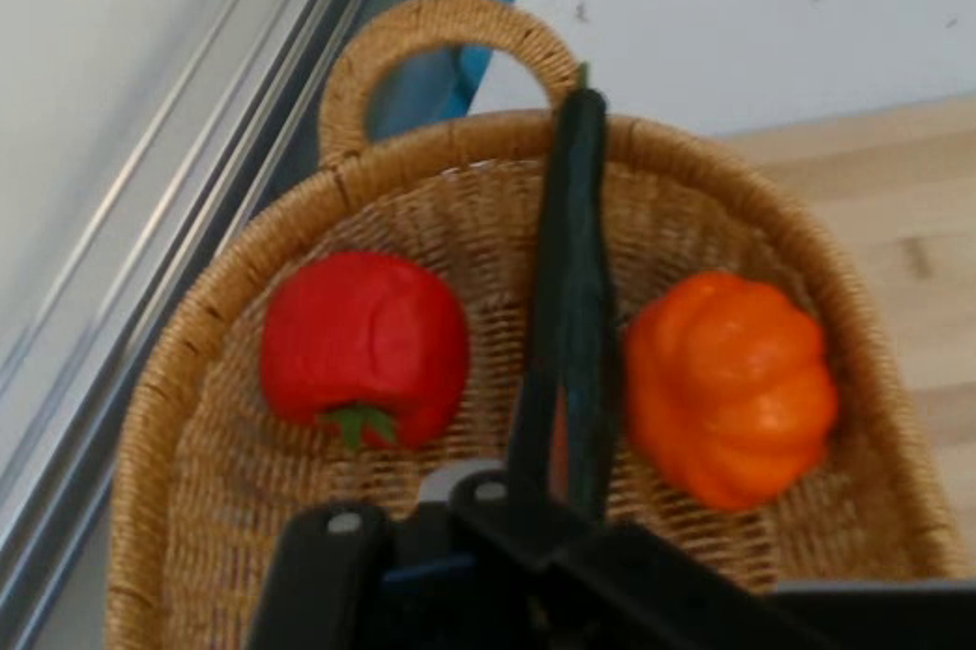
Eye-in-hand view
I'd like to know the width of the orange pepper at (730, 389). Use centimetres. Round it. Best guess: 8 cm.
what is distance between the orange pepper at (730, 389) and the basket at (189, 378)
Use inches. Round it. roughly 8 in
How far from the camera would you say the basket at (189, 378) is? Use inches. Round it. 16 in.
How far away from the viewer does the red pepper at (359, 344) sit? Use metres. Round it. The red pepper at (359, 344) sits about 0.40 m away.
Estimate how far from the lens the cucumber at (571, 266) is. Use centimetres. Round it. That's 40 cm.
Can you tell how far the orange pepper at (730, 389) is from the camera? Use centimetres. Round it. It's roughly 37 cm from the lens.
